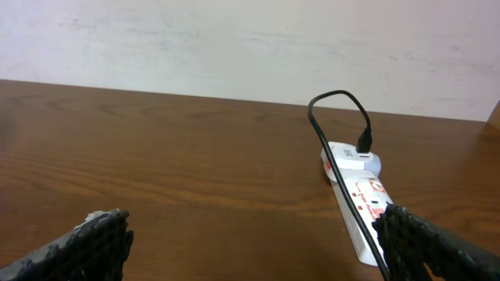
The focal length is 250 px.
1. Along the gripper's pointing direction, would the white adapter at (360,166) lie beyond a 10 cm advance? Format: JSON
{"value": true}
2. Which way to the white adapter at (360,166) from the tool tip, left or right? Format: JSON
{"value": "right"}
